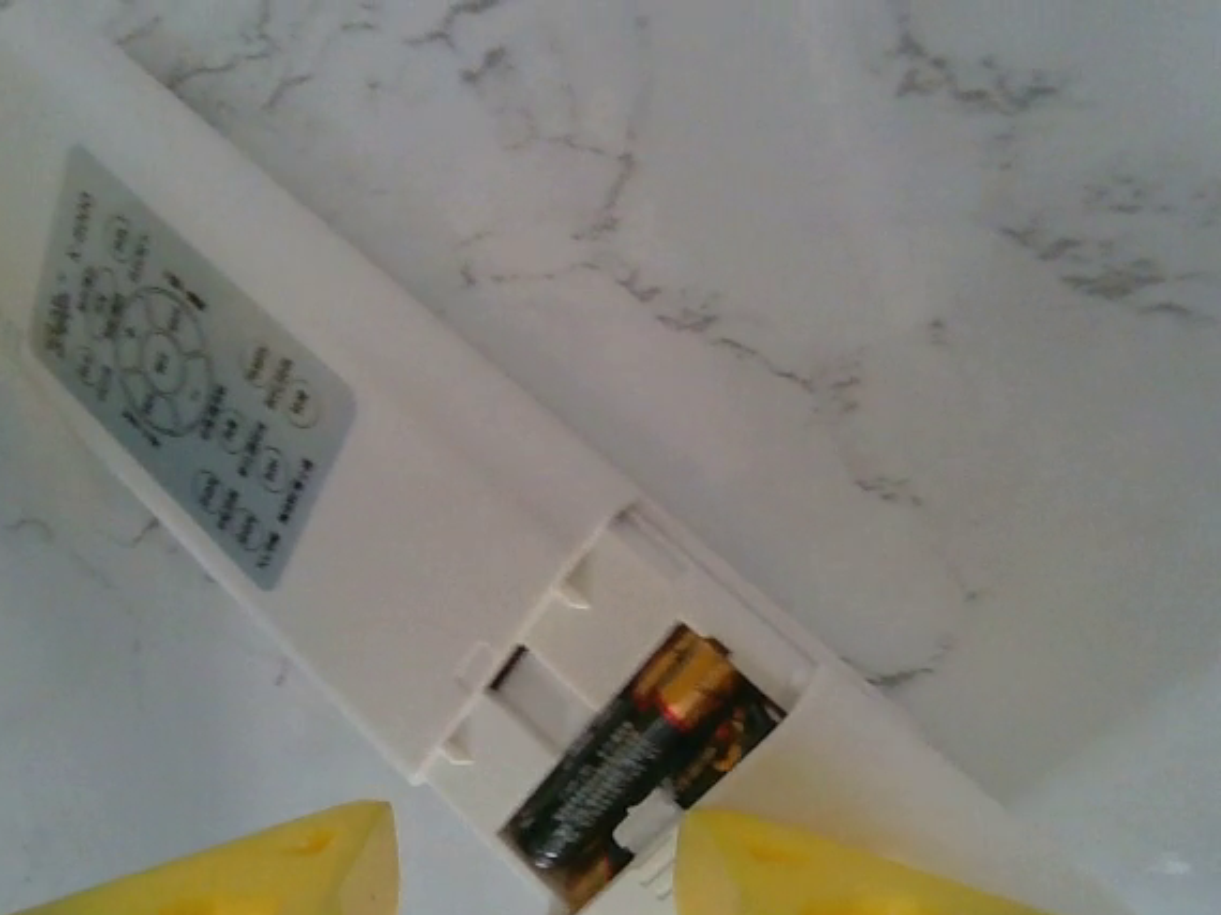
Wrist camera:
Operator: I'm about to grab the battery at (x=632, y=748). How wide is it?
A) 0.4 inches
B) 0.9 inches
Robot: A)
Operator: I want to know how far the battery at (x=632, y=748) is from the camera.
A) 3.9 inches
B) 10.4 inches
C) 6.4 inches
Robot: A)
